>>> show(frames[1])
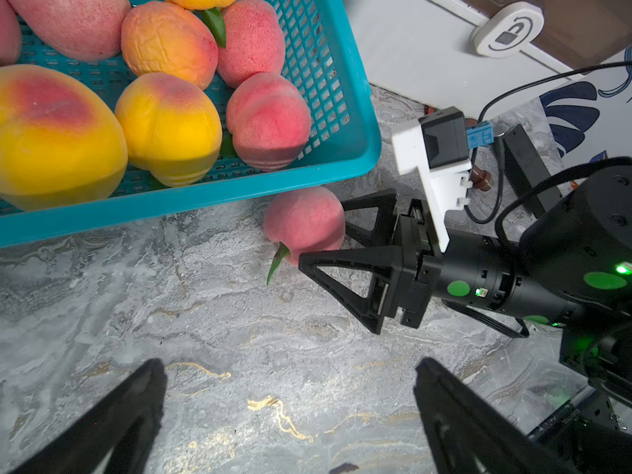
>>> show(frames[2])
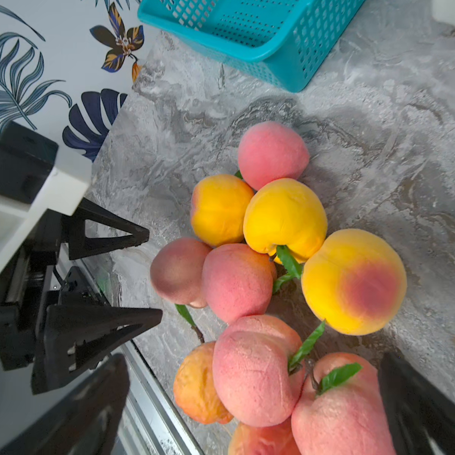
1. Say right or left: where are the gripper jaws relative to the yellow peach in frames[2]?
left
